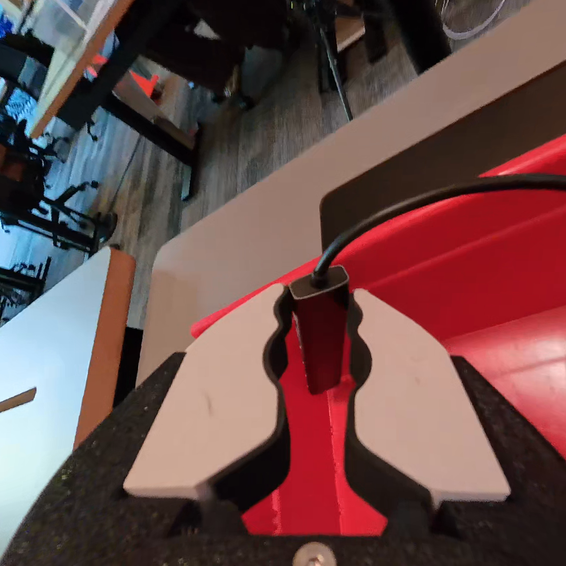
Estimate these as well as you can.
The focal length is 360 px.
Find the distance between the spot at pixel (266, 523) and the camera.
Depth: 16.6 centimeters.
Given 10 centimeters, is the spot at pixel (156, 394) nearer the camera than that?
Yes.
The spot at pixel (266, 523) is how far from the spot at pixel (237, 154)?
My estimate is 196.1 centimeters.
